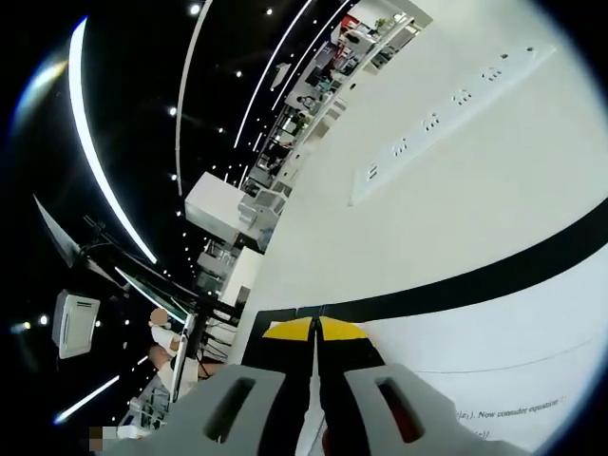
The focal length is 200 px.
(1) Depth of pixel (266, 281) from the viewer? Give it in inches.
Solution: 14.9 inches
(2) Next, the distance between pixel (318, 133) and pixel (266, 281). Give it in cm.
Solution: 262.5 centimetres
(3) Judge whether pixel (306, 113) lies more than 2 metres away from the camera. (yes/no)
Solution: Yes
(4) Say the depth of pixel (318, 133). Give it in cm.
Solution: 254.8 centimetres
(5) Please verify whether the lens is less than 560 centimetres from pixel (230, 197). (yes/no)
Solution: Yes
